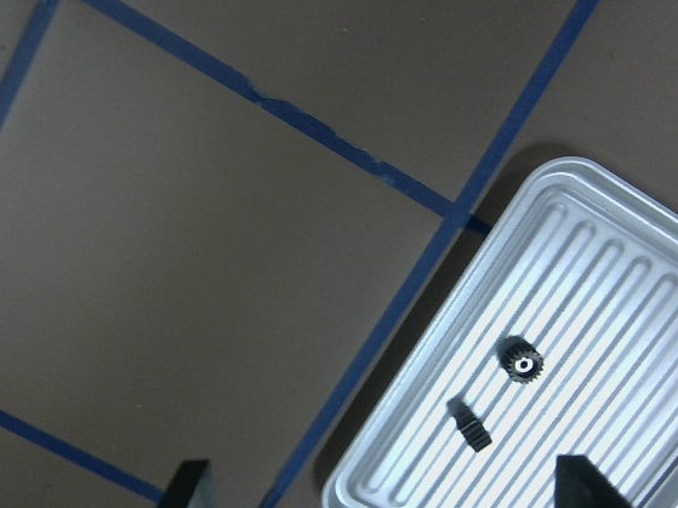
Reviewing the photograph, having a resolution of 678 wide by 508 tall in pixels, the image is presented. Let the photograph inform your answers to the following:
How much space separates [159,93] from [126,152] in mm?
36

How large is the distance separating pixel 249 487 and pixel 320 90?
9.47 inches

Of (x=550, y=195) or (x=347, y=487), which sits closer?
(x=550, y=195)

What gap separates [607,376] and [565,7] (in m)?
0.209

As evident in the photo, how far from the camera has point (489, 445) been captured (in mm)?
329

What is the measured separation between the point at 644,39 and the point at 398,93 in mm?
132

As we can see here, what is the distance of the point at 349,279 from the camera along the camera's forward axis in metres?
0.321

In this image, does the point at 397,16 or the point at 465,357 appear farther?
the point at 465,357

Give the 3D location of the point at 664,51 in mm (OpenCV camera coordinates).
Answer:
(171, -107, 298)

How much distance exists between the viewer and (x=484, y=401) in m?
0.336

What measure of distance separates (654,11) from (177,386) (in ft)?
1.088

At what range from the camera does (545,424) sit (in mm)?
340

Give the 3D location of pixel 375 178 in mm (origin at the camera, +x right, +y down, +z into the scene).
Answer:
(20, -41, 309)

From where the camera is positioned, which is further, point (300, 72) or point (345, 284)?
point (345, 284)

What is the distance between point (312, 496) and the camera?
348 millimetres

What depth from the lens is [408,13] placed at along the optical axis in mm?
292

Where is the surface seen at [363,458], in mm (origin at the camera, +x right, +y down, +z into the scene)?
(15, 125, 341)

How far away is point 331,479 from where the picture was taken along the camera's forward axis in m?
0.332

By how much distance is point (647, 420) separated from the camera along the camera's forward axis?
13.43 inches

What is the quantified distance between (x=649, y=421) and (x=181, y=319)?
0.288 meters

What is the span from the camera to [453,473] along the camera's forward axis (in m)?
0.345
